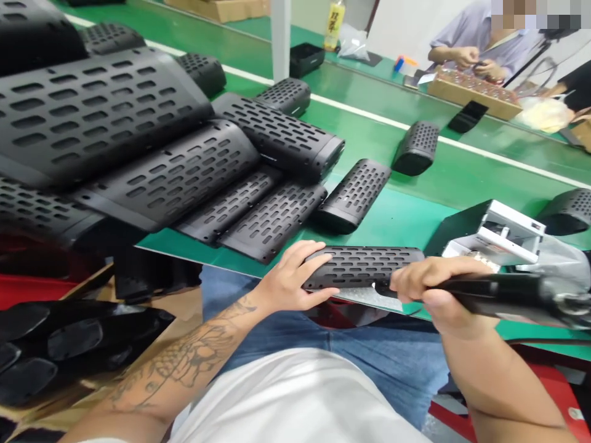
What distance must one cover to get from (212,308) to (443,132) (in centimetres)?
118.8

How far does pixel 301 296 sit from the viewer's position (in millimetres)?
300

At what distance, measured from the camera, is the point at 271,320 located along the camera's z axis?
0.47 metres

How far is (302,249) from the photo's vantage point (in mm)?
318

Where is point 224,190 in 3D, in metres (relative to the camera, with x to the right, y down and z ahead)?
(-0.115, -0.070, 0.360)

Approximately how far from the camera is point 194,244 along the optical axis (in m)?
0.42

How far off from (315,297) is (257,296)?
92 millimetres

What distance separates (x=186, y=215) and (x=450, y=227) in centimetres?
57.7

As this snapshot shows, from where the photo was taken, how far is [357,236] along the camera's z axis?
0.44m

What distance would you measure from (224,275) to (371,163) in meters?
0.48

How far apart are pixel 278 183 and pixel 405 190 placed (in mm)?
383

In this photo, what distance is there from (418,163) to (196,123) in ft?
1.72

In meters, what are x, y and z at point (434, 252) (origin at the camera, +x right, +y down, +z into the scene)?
(0.332, 0.098, 0.411)

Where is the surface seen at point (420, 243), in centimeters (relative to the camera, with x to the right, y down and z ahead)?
(31.3, 7.3, 43.7)

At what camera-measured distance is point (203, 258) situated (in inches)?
16.40

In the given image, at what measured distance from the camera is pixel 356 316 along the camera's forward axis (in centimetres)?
96.8

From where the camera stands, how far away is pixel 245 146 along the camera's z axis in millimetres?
329

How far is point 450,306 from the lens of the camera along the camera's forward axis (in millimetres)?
123

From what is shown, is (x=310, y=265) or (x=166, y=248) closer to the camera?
(x=310, y=265)
